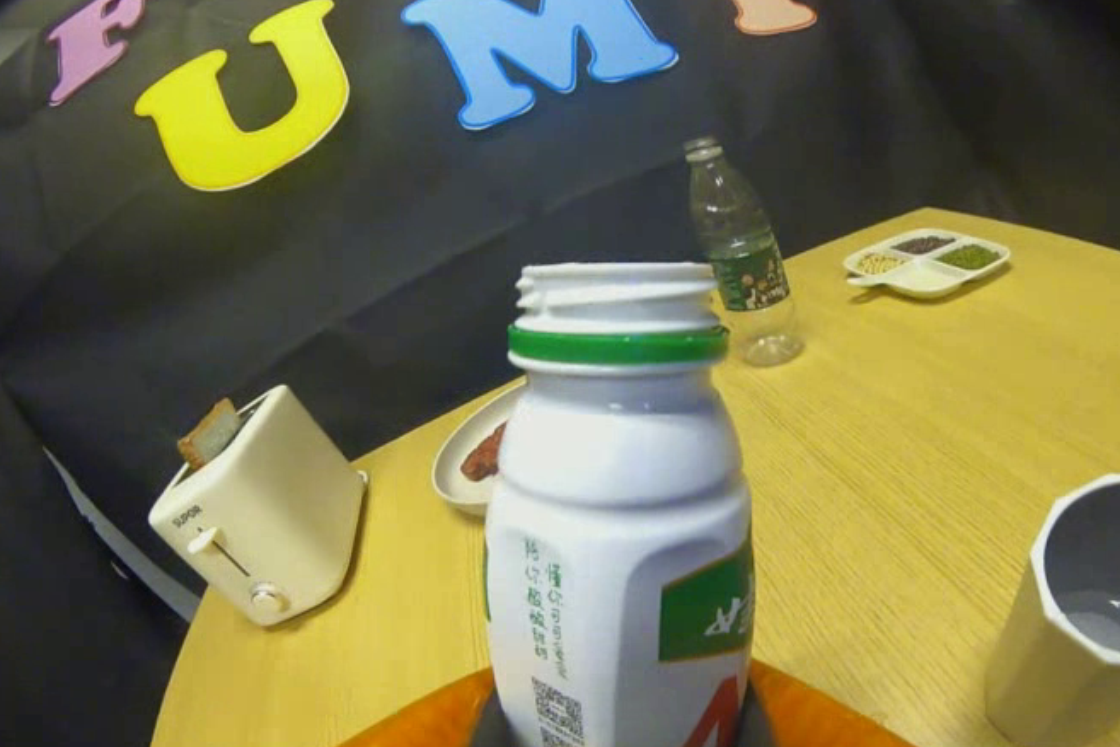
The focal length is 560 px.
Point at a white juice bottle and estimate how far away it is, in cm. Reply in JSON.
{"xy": [616, 563], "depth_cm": 8.4}
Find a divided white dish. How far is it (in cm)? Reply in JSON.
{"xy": [926, 260], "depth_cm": 55.8}
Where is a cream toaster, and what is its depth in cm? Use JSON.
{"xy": [259, 507], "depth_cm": 34.5}
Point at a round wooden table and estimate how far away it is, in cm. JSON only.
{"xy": [938, 428], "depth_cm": 33.4}
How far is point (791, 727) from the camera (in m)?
0.102
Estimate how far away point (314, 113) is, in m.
0.494
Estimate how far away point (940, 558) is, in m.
0.246
